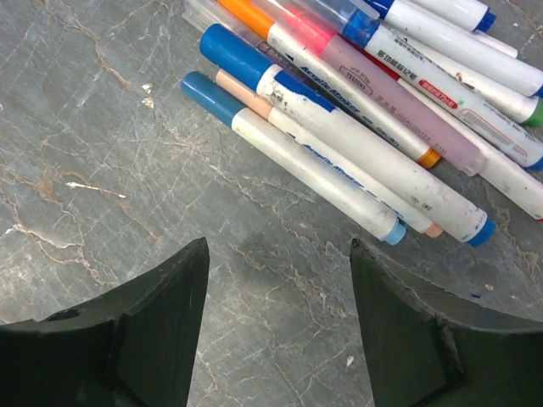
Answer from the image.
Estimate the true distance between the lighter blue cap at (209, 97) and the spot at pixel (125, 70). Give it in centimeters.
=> 5.1 cm
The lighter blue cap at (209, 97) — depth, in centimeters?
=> 16.7 cm
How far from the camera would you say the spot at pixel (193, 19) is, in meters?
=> 0.176 m
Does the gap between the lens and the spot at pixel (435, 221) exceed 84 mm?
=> Yes
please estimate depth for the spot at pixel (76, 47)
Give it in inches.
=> 7.3 in
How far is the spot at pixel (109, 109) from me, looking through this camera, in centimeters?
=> 18.7 cm
